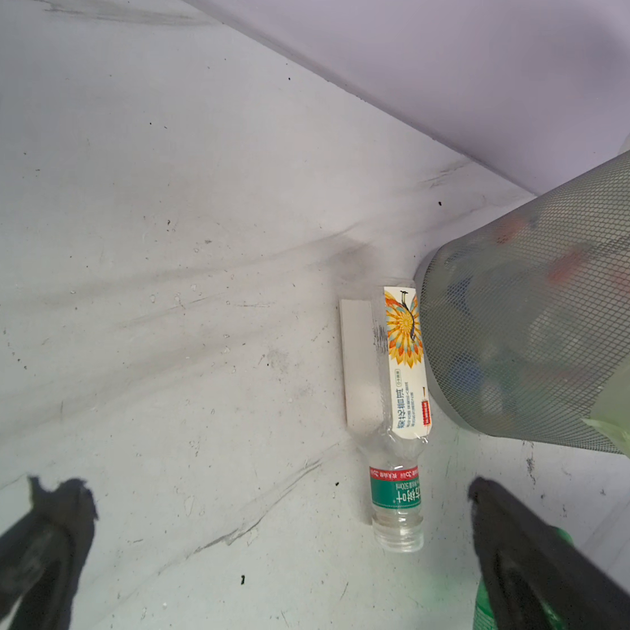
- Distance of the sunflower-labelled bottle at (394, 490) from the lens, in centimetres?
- Measured from the camera, the sunflower-labelled bottle at (394, 490) is 30.3 cm away.
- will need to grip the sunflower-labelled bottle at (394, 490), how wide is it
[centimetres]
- To grasp the sunflower-labelled bottle at (394, 490), the gripper must open about 7.1 cm.
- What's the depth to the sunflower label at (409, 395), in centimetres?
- Measured from the camera, the sunflower label at (409, 395) is 30.7 cm away.
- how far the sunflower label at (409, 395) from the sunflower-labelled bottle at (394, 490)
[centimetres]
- A straight line from the sunflower label at (409, 395) to the sunflower-labelled bottle at (394, 490) would be 7.1 cm long.
